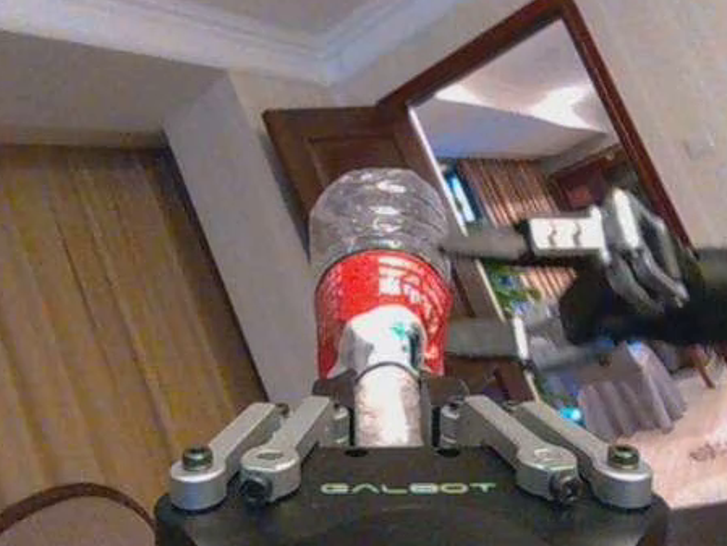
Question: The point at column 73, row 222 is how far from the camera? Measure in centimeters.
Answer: 247.6 centimeters

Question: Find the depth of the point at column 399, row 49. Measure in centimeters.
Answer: 266.2 centimeters

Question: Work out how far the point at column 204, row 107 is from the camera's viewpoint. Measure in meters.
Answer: 2.432 meters

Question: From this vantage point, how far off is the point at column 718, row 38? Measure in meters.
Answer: 2.007 meters

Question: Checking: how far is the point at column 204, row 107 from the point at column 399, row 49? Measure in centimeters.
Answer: 85.7 centimeters

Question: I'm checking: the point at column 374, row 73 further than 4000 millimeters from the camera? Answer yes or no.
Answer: no

